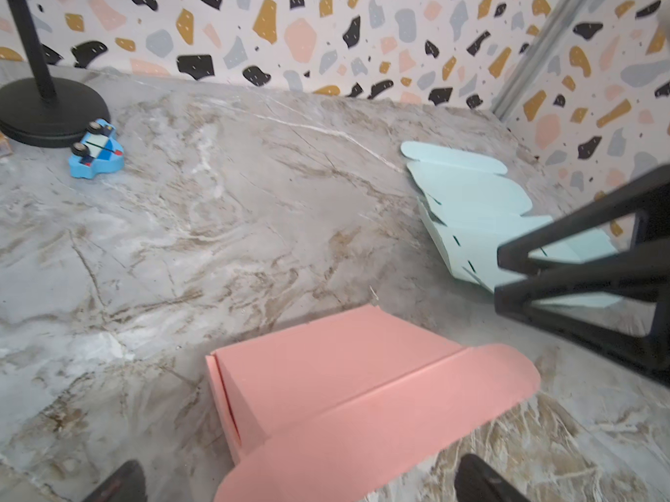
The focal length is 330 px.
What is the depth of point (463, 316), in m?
0.373
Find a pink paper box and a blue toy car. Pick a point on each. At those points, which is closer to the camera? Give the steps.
Pink paper box: at (345, 395), depth ~ 17.9 cm
Blue toy car: at (96, 156), depth ~ 34.8 cm
Comparison: 17.9 < 34.8
Closer to the camera: pink paper box
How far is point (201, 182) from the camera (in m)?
0.390
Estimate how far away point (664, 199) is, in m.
0.151
